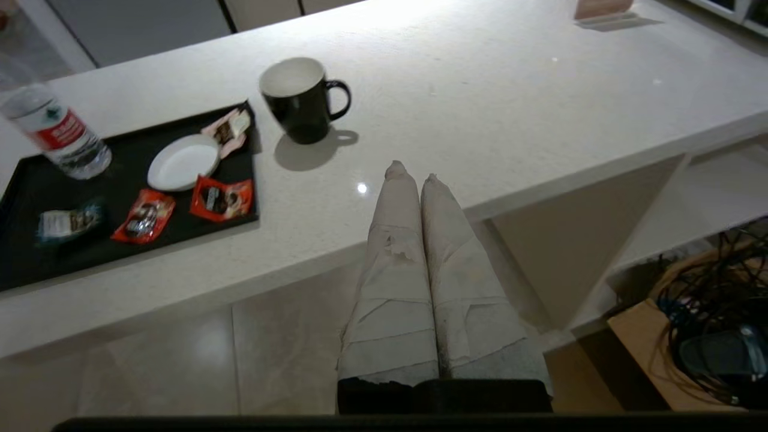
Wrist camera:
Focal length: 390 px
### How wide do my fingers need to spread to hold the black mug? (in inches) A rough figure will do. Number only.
4

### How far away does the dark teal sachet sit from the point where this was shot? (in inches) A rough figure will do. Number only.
19

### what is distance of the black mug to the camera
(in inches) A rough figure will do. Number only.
19

